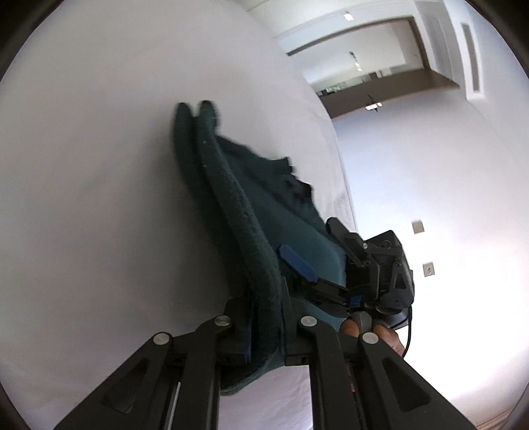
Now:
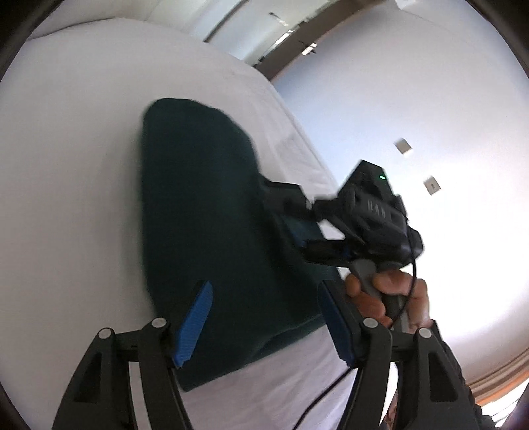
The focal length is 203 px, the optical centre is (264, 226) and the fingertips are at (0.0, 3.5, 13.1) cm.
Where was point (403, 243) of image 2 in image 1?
[403, 310]
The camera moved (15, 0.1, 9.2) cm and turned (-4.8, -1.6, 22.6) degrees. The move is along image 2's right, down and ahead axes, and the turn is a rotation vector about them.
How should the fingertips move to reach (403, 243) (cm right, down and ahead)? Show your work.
Match in image 1: (403, 310)
Lens distortion: too large to triangulate
Depth by eye: about 15.3 cm
Right of the camera: about 12.7 cm
Down from the camera: about 1.6 cm
Offset = (right, down, depth) - fingertips = (12.7, 1.6, 15.3) - (0.0, 3.5, 13.1) = (12.7, -1.9, 2.2) cm
If I closed now, would that point be between the fingertips? no
